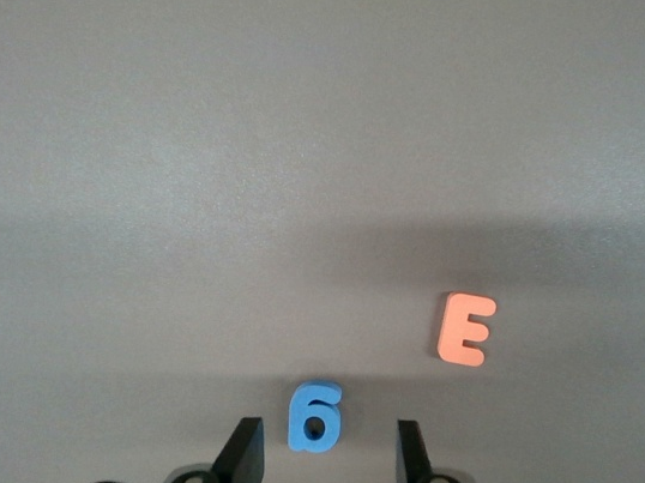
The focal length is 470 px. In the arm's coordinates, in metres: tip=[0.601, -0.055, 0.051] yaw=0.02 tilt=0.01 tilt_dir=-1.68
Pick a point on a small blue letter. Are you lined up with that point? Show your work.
Small blue letter: pixel (314, 415)
Spot straight below the gripper: (335, 407)
Offset right in the picture ≈ -0.009 m
Offset up in the picture ≈ -0.004 m
Picture right, in the arm's axes = (cos(yaw), sin(yaw)) = (cos(0.02), sin(0.02)) = (1.000, 0.020)
Picture up, in the arm's axes = (-sin(yaw), cos(yaw)) = (-0.020, 1.000)
Move = offset right × picture right + offset up × picture up = -0.009 × (1.000, 0.020) + (-0.004) × (-0.020, 1.000) = (-0.009, -0.004) m
Goal = tip + move = (0.601, -0.055) + (-0.009, -0.004) = (0.592, -0.059) m
Distance to move = √((-0.009)² + (-0.004)²) = 0.010 m
Lined up (within 0.02 m)? 0.010 < 0.02, so yes
